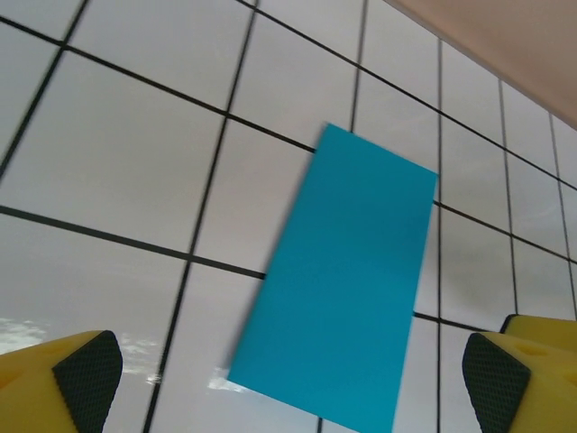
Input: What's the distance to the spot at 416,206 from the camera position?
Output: The spot at 416,206 sits 29.3 centimeters from the camera.
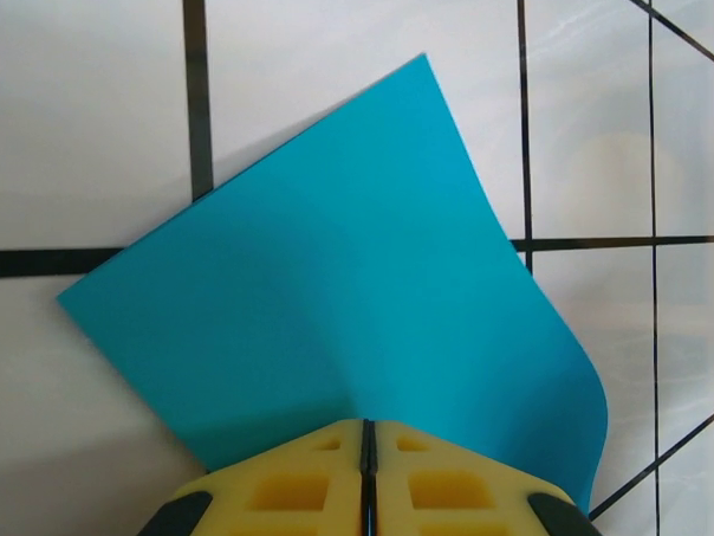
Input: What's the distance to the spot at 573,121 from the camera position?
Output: The spot at 573,121 sits 16.0 centimeters from the camera.
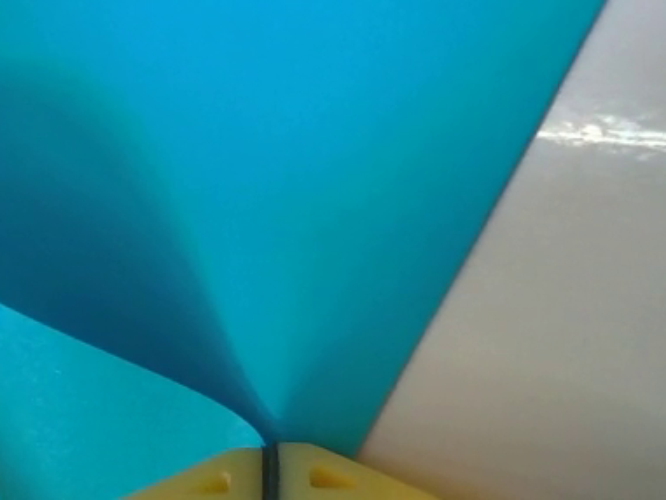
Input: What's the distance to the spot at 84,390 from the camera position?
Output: The spot at 84,390 sits 11.0 centimeters from the camera.
